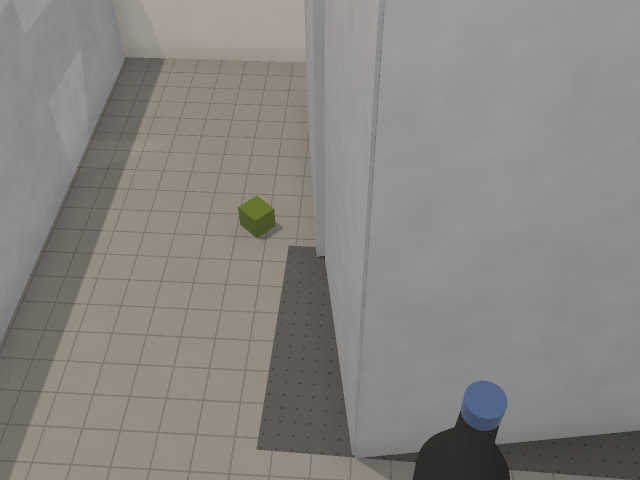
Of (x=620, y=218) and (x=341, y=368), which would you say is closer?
(x=620, y=218)

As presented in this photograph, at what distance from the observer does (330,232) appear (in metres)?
0.850

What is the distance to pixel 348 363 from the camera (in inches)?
29.42

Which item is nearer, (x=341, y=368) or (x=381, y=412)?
(x=381, y=412)

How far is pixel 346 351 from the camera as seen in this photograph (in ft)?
2.493

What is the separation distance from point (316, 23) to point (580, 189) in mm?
338

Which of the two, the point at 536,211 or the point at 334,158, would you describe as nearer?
the point at 536,211

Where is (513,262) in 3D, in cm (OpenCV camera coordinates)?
(15.2, 1.8, 56.2)

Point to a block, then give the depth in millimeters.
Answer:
(256, 216), 989 millimeters

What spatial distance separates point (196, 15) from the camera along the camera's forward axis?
1249mm

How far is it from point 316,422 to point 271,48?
73.2cm

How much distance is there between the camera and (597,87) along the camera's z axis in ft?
1.454

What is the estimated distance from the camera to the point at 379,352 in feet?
2.091

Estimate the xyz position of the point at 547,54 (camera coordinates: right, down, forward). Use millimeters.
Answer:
(134, -109, 421)

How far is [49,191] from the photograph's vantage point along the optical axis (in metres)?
1.019

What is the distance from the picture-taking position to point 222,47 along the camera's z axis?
4.244 feet

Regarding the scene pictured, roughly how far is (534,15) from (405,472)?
534 millimetres

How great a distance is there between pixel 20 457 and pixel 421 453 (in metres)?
0.467
